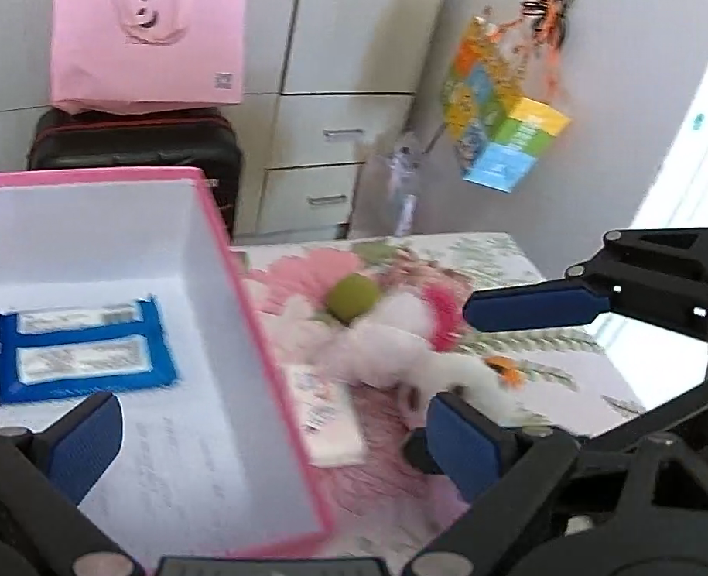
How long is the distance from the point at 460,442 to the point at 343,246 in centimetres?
45.7

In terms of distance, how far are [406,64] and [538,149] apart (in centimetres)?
45.5

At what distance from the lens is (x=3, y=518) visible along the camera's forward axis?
6.6 cm

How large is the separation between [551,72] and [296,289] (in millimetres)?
679

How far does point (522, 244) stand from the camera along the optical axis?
107.8 centimetres

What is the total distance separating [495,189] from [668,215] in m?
0.376

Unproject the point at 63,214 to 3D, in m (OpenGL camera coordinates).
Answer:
(-0.213, 0.055, -0.387)

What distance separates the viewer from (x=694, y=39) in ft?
2.219

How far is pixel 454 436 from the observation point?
0.432ft

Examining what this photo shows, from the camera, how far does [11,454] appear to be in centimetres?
7.8

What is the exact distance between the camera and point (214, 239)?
1.228 ft

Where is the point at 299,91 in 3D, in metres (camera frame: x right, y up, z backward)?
(-0.110, 0.417, -1.176)

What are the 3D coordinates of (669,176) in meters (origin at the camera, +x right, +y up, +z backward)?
(0.496, 0.165, -0.790)

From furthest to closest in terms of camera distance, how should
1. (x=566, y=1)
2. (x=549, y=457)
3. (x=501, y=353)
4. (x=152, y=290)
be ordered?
1. (x=566, y=1)
2. (x=501, y=353)
3. (x=152, y=290)
4. (x=549, y=457)

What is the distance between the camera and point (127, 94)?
0.832 meters

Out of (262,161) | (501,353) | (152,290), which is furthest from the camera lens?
(262,161)

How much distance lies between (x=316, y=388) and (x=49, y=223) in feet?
0.767

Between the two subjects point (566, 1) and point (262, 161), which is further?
point (262, 161)

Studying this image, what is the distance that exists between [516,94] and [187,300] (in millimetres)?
668

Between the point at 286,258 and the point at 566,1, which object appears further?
the point at 566,1

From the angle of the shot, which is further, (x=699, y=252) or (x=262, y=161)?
(x=262, y=161)

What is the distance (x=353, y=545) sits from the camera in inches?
13.69

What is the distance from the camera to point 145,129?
887 millimetres
